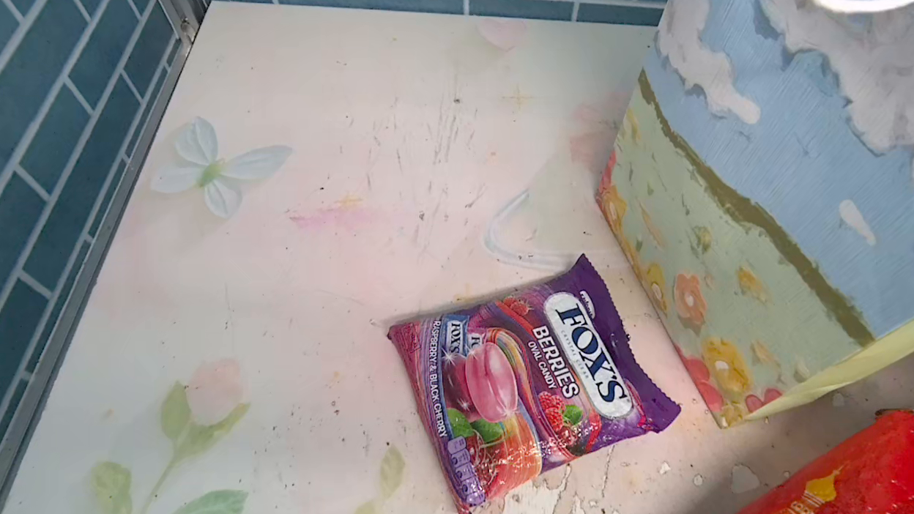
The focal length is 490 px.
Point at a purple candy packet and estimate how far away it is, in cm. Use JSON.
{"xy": [532, 384], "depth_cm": 32.9}
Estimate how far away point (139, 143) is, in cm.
46.5
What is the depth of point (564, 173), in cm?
45.2
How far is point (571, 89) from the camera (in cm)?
49.9
